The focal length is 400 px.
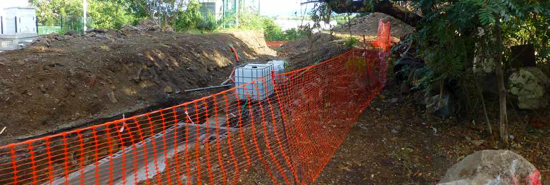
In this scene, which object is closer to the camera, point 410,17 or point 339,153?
point 339,153

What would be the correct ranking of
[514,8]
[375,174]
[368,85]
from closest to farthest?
[514,8]
[375,174]
[368,85]

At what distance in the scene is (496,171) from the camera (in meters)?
3.25

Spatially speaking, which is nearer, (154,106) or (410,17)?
(410,17)

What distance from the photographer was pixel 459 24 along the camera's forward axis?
4.62 metres

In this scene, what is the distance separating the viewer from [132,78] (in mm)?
11102

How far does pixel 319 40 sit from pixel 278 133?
11162 millimetres

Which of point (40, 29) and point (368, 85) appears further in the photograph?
point (40, 29)

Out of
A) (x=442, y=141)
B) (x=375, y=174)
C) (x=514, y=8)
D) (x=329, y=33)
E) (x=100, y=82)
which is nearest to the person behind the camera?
(x=514, y=8)

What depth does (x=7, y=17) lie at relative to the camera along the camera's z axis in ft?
62.9

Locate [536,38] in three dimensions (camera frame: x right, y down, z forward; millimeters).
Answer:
(3568, -732, 5406)

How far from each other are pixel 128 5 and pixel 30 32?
4.88 m

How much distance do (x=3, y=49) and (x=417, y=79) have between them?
1618 cm

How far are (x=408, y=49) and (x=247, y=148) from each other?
139 inches

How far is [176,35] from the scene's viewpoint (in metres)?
16.1

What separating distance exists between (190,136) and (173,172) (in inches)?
78.6

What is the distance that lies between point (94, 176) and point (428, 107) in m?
5.06

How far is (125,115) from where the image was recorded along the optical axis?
9570 mm

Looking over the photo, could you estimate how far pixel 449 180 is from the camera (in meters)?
3.50

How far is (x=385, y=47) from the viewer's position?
9570mm

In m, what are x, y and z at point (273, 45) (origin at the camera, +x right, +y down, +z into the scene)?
(-0.13, -3.00, 25.34)

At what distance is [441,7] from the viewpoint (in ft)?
16.6

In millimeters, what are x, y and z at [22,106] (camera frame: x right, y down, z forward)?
(-5472, 310, 8586)
